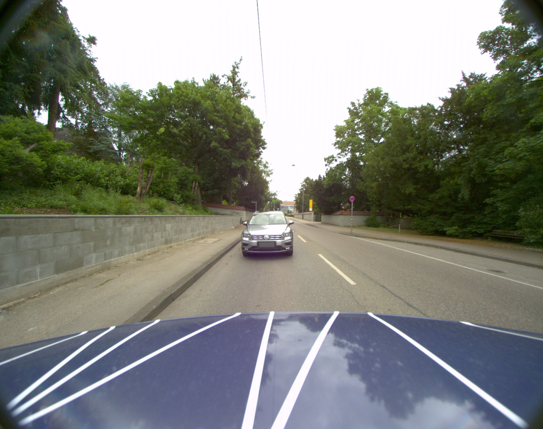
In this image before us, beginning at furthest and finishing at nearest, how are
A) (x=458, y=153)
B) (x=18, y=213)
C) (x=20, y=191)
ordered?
(x=458, y=153) > (x=20, y=191) > (x=18, y=213)

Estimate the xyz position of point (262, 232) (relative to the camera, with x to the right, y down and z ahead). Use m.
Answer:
(-0.35, 0.54, 6.47)

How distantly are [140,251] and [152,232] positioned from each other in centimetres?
76

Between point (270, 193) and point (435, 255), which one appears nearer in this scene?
point (435, 255)

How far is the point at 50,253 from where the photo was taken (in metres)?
3.33

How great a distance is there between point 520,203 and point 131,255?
718 inches

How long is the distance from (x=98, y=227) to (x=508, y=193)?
53.5ft

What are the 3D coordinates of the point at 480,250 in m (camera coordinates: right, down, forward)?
(10.00, 1.60, 9.19)

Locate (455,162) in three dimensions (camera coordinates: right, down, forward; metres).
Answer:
(12.93, -3.78, 13.44)

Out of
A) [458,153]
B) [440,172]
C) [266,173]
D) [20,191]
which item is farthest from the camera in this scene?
[266,173]

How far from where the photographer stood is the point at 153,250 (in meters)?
6.25

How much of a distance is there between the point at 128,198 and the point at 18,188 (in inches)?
176

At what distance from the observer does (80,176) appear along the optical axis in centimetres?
767

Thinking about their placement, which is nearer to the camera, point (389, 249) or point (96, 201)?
point (96, 201)

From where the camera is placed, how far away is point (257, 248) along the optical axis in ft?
20.0

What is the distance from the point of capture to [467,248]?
9.47 m

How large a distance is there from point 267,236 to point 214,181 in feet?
48.7

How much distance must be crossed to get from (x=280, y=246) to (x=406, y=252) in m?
6.35

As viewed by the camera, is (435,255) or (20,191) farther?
(435,255)

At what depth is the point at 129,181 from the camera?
1000 centimetres

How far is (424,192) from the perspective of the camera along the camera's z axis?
47.2ft

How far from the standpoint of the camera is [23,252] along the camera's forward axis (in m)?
2.98

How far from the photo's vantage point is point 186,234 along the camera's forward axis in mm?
8570
